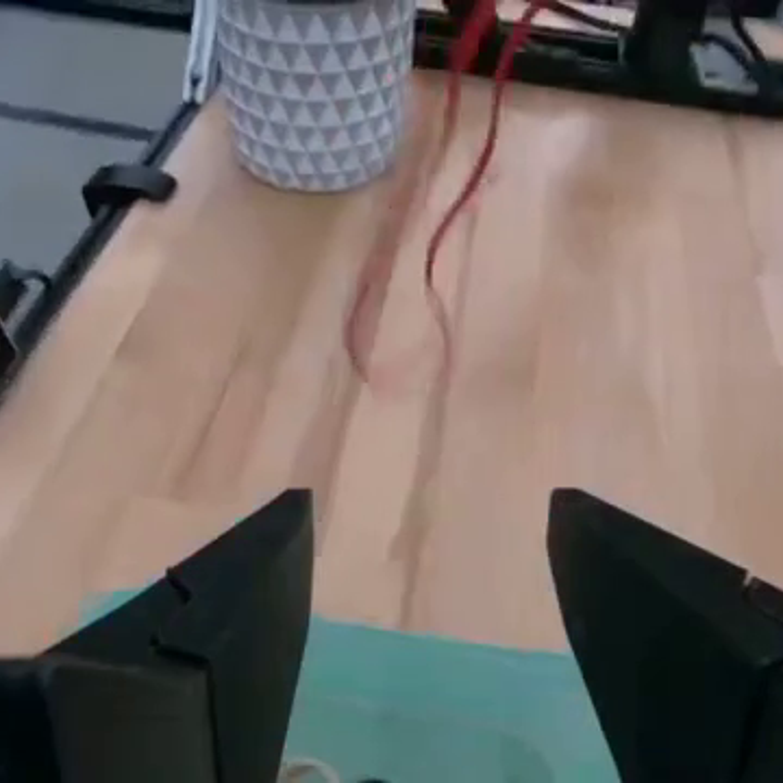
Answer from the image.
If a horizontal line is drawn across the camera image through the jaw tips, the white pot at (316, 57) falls above it.
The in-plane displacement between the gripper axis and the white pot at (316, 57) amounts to 37 millimeters to the left and 98 millimeters up.
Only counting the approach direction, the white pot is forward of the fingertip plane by 365 millimeters.
